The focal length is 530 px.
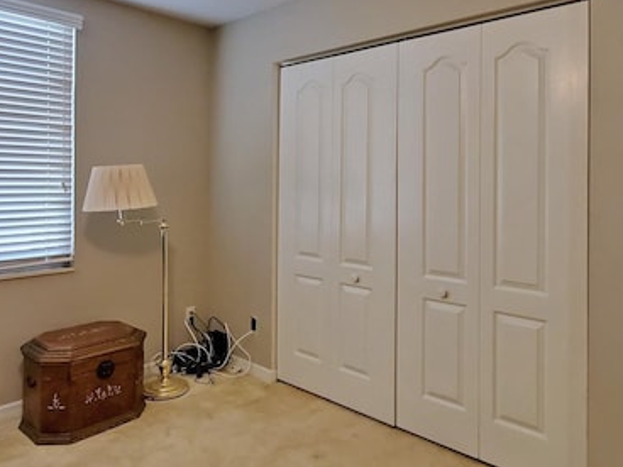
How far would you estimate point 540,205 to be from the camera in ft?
6.97

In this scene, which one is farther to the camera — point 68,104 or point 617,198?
point 68,104

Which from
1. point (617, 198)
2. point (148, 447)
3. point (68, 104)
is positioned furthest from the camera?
point (68, 104)

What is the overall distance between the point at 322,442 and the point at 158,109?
2232mm

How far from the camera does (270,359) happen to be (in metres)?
3.37

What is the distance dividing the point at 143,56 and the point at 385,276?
2013 mm

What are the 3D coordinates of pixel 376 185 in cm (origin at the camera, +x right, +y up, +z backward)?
(34, 25, -274)

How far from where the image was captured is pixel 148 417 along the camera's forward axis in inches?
111

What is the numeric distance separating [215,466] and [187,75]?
2.42 m

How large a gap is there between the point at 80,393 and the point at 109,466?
1.45 feet

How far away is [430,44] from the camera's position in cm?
247

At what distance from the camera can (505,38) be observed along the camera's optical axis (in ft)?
7.24

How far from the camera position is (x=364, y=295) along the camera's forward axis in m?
2.84

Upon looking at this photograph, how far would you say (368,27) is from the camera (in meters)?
2.69

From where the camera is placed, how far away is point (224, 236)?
143 inches

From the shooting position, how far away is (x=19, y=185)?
9.47ft

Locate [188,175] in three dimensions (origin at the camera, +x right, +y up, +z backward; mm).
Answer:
(-819, 391, -3599)

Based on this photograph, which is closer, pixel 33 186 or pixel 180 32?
pixel 33 186

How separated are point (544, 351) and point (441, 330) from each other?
0.49 metres

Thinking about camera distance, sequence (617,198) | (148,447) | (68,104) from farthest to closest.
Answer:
1. (68,104)
2. (148,447)
3. (617,198)

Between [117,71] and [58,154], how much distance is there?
0.61m

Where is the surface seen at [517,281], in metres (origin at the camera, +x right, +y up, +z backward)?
(0.87, -0.20, -2.22)

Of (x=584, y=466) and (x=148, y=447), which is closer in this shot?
(x=584, y=466)
